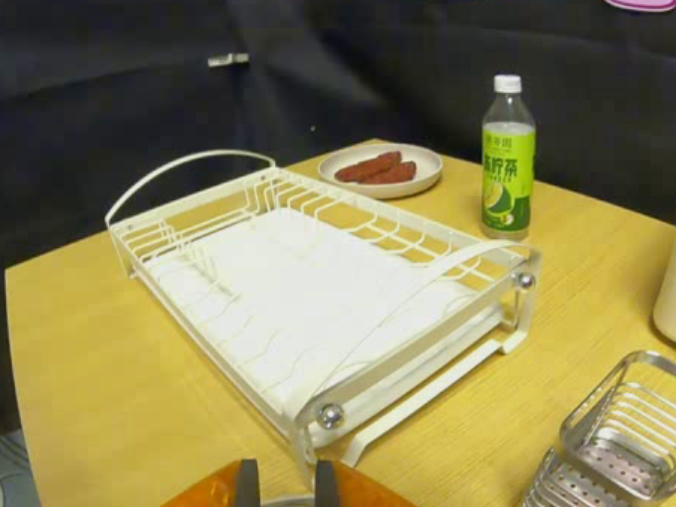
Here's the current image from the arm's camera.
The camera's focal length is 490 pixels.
- range to the point at (590, 370): 36 cm.
- camera depth of the point at (148, 331): 48 cm.
- the point at (397, 41) distance from viewpoint: 87 cm.
- nearer to lens (the point at (292, 93) / the point at (468, 189)): The point at (468, 189).
- proximity winner the point at (592, 259) vs the point at (358, 412): The point at (358, 412).
